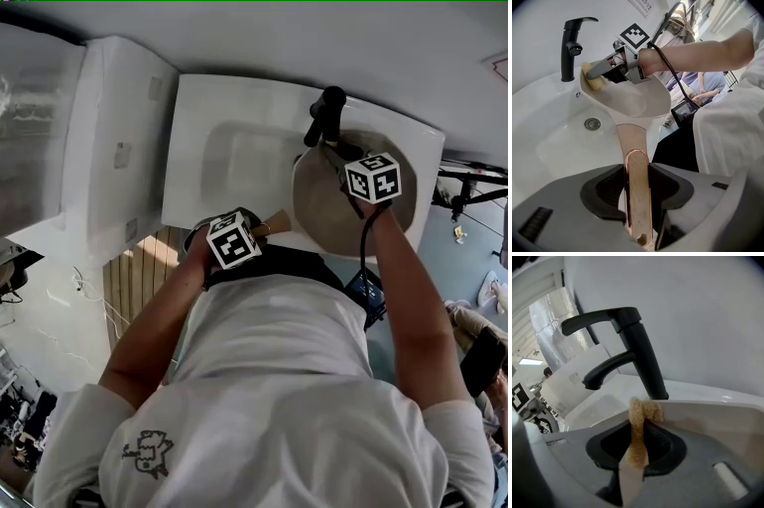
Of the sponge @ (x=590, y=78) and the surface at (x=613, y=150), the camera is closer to the sponge @ (x=590, y=78).
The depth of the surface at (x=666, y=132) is 156.8cm.
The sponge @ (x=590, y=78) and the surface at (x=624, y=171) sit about 22.5cm from each other.
